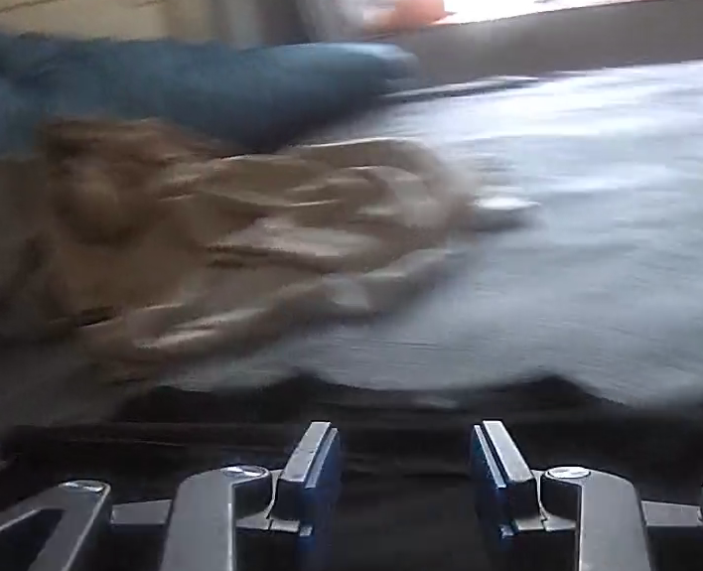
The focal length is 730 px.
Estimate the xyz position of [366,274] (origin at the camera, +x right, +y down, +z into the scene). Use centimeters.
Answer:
(1.3, -0.9, 63.4)

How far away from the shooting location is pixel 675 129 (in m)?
0.936

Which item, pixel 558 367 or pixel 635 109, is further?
pixel 635 109

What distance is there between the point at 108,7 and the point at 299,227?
1408mm

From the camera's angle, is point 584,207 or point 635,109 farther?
point 635,109

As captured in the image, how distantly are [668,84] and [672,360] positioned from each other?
990mm

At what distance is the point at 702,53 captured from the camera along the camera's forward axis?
199.0 centimetres

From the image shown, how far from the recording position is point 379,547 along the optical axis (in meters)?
0.335

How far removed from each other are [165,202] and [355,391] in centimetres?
37.9

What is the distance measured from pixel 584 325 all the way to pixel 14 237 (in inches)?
24.08

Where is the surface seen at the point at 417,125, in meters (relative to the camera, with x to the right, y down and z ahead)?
(0.120, -0.293, 1.342)

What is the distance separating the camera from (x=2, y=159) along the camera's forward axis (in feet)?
2.777

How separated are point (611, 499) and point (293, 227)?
642mm

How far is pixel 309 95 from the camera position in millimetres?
1486

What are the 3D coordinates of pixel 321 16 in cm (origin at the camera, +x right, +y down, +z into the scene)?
(-10.4, -85.3, 226.2)

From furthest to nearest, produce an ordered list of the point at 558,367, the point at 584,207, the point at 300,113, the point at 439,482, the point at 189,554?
the point at 300,113
the point at 584,207
the point at 558,367
the point at 439,482
the point at 189,554

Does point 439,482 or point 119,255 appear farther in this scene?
point 119,255

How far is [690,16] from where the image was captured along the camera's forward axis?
1950 millimetres

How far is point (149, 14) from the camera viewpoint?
193.8 centimetres

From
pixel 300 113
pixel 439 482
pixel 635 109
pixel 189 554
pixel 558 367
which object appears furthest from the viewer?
pixel 300 113

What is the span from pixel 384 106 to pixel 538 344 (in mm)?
1246

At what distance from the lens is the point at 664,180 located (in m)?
0.750

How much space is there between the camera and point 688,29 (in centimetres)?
197.0
